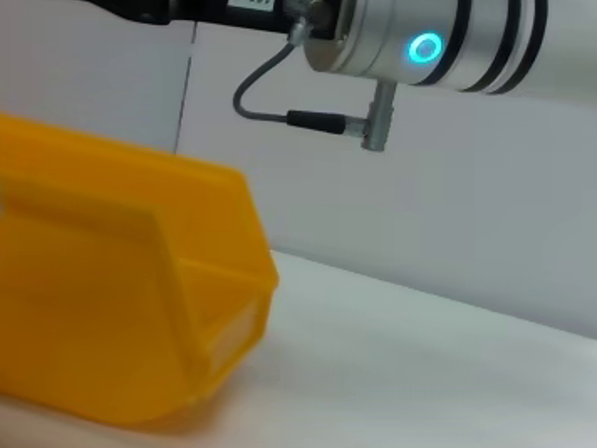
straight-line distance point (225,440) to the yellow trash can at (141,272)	0.106 meters
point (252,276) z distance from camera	0.599 meters
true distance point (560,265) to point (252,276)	0.350 meters
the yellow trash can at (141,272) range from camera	0.482 meters
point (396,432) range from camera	0.581 meters
